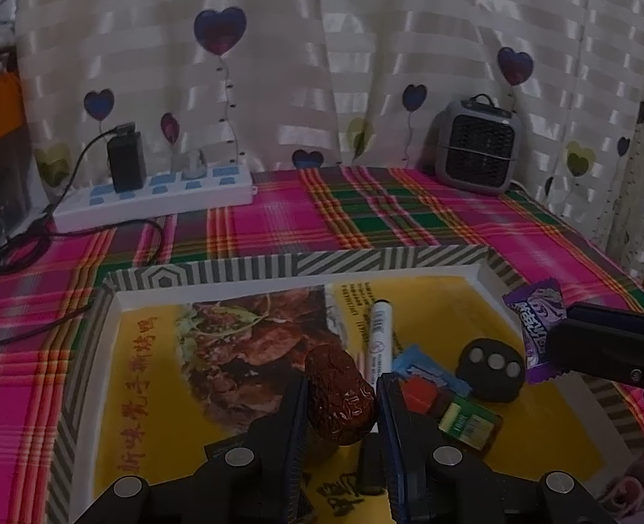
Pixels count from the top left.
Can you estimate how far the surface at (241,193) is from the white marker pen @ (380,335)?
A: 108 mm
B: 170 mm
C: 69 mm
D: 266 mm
D: 266 mm

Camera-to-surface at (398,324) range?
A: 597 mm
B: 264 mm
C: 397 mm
B: 264 mm

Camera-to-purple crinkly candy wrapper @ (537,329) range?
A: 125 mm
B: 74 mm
A: 125 mm

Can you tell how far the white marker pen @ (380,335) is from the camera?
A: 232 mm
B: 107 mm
A: 232 mm

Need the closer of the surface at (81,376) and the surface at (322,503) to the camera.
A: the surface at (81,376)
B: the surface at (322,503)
B: the surface at (322,503)

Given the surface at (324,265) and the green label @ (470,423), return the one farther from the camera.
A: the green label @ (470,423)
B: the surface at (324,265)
B: the surface at (324,265)

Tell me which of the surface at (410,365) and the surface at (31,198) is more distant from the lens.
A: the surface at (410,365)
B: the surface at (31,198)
B: the surface at (31,198)

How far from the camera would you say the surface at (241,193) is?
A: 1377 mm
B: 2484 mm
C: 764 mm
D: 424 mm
D: 424 mm

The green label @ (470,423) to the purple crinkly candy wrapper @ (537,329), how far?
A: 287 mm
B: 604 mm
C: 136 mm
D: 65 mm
D: 65 mm

